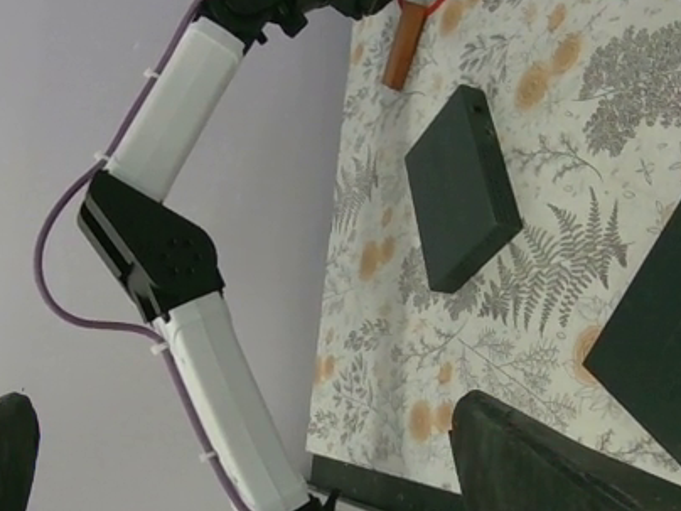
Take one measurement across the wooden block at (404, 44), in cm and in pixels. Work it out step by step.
Real size ~ 8.9 cm
Endpoints: (392, 87), (416, 3)
Apparent size = sqrt((416 - 392)**2 + (87 - 3)**2) = 87 px
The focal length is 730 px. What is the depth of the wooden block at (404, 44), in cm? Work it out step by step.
Depth = focal length * real size / apparent size = 730 * 8.9 / 87 = 74.7 cm
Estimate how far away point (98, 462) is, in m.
0.882
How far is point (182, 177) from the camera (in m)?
0.939
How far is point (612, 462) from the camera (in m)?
0.103
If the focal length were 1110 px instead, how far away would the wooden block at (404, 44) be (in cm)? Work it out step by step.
Depth = focal length * real size / apparent size = 1110 * 8.9 / 87 = 113.6 cm
